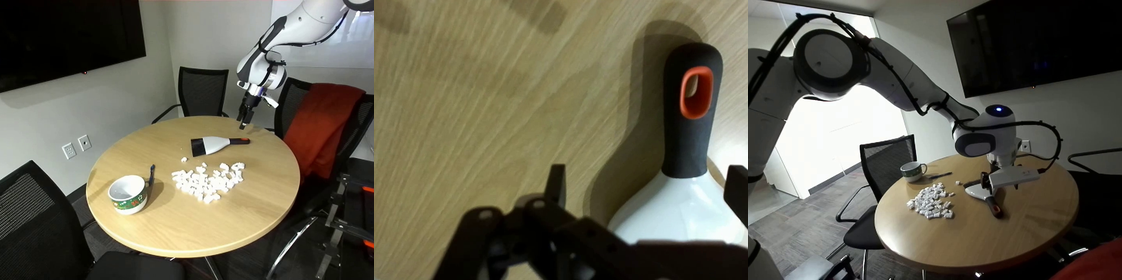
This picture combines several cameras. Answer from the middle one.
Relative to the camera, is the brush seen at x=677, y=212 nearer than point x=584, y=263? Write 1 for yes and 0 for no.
0
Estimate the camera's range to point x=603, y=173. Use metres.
0.28
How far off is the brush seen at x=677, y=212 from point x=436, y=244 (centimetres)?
30
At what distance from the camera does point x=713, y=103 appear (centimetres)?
19
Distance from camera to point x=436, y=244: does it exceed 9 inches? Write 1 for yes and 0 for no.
1
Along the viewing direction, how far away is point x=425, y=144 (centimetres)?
27
